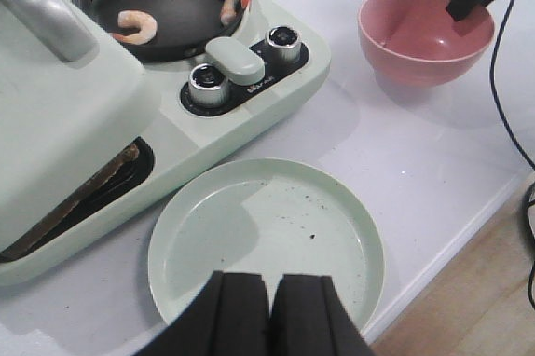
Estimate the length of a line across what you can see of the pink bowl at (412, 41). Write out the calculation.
Actual span ≈ 12.8 cm
Edge pixels: (361, 43), (489, 43)
Apparent span = 489 − 361 = 128 px
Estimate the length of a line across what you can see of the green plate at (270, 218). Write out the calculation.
Actual span ≈ 18.3 cm
Edge pixels: (152, 238), (382, 247)
Apparent span = √((382 − 152)² + (247 − 238)²) = 230 px
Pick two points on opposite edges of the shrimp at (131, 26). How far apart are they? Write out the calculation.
Actual span ≈ 3.7 cm
Edge pixels: (117, 23), (155, 32)
Apparent span = √((155 − 117)² + (32 − 23)²) = 39 px
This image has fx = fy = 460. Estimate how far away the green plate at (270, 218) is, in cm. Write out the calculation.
Depth = focal length × actual span / apparent span = 460 × 18.3 / 230 = 36.6 cm
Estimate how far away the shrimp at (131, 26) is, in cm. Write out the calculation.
Depth = focal length × actual span / apparent span = 460 × 3.7 / 39 = 43.6 cm
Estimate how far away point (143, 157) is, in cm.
35.3
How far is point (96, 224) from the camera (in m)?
0.33
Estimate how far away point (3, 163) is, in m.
0.27
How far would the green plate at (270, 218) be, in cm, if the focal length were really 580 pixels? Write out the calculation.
Depth = focal length × actual span / apparent span = 580 × 18.3 / 230 = 46.1 cm
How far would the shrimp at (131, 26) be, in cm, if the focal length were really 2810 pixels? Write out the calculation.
Depth = focal length × actual span / apparent span = 2810 × 3.7 / 39 = 266.6 cm
